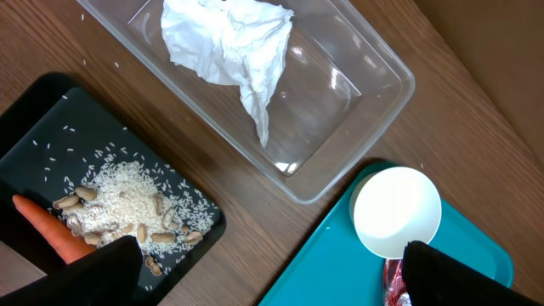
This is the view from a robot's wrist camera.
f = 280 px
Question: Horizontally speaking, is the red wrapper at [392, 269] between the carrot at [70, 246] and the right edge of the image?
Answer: yes

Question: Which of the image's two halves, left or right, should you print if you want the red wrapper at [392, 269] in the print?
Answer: right

